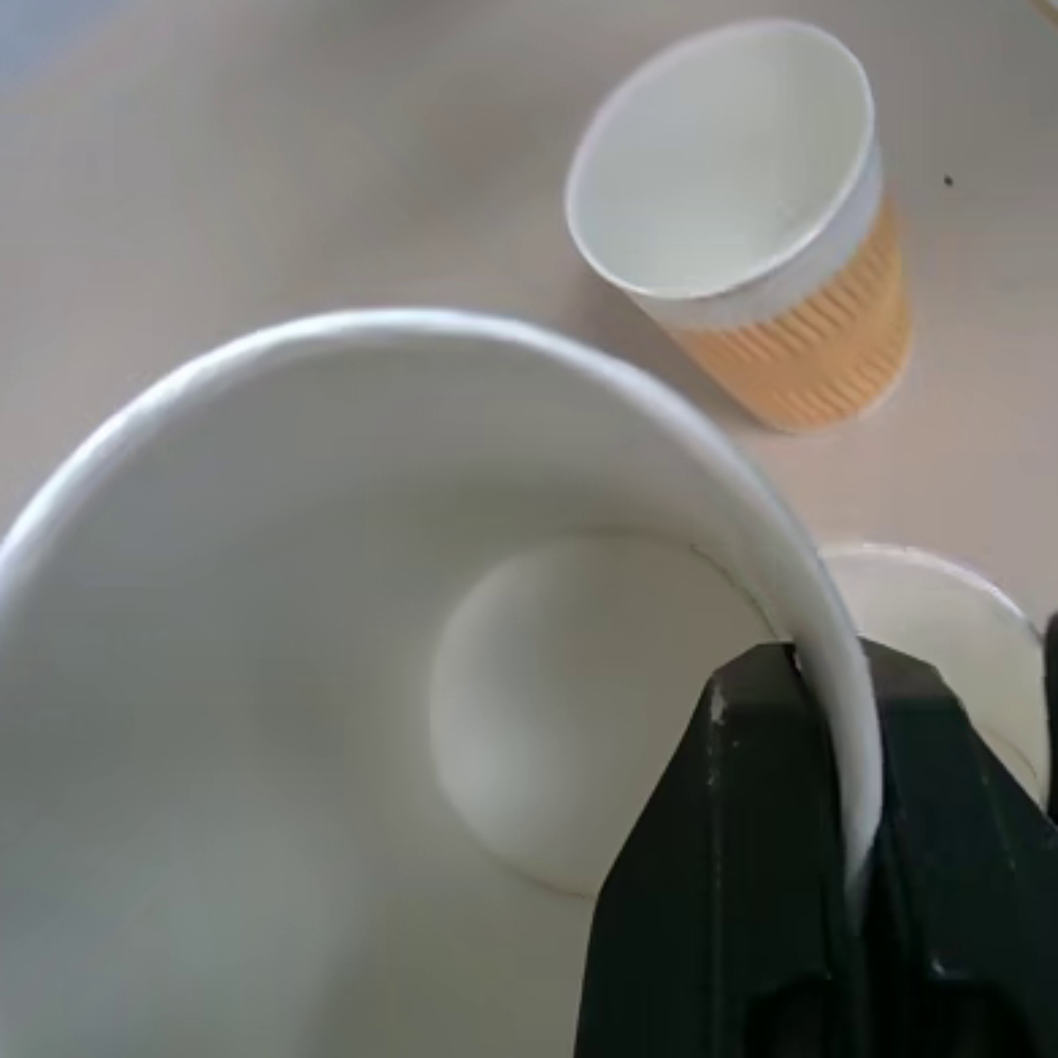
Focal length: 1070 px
<question>Does the top cup @ (723, 196) measure less than 10 centimeters from side to side? True or false?</question>
<answer>true</answer>
<question>What's your best estimate of how long the top cup @ (723, 196) is?</question>
<answer>9.7 centimeters</answer>
